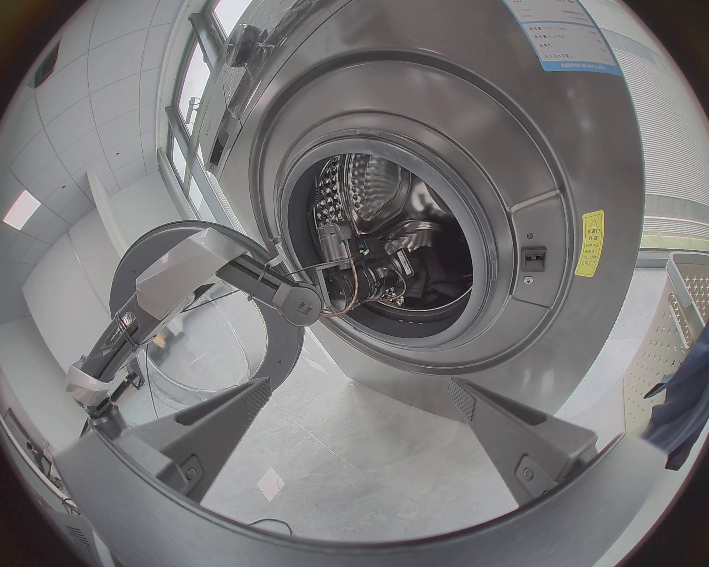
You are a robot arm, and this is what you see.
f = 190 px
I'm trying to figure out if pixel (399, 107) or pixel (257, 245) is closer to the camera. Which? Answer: Pixel (399, 107)
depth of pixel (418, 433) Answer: 36.3cm
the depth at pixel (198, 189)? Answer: 203.1cm
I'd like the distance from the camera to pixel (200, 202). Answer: 219.0cm
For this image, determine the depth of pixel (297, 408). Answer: 51.9cm
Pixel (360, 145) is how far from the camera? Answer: 14.9cm
